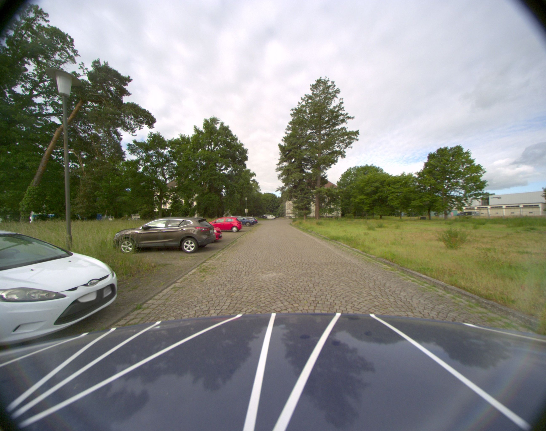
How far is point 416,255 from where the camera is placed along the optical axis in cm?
748

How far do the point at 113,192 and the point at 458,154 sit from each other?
7063 cm

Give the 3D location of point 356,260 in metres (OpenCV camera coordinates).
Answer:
(3.16, 1.63, 7.34)

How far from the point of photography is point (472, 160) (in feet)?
92.8

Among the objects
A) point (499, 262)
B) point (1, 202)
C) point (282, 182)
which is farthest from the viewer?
point (282, 182)

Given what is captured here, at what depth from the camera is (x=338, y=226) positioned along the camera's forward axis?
76.5 feet

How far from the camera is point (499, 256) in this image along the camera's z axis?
6.89 m

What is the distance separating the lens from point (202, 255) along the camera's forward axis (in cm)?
874

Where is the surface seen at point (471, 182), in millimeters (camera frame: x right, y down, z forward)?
(27157, -4887, 26427)

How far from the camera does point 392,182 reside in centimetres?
4027

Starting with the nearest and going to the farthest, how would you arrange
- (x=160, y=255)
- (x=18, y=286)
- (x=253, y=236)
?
(x=18, y=286), (x=160, y=255), (x=253, y=236)

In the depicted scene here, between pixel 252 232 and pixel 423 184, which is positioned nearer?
pixel 252 232

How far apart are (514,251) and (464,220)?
2174cm

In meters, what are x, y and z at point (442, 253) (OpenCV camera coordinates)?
(6.99, 1.47, 7.98)

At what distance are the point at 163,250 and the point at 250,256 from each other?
3.96m

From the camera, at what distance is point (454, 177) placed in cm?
2688

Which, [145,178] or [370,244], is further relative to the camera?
[145,178]

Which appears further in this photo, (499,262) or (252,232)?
(252,232)

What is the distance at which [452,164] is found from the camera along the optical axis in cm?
2706

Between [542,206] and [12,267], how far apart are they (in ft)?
440

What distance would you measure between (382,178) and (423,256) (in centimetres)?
4098

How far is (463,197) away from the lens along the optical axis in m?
26.0

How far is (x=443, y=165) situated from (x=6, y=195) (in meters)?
53.5
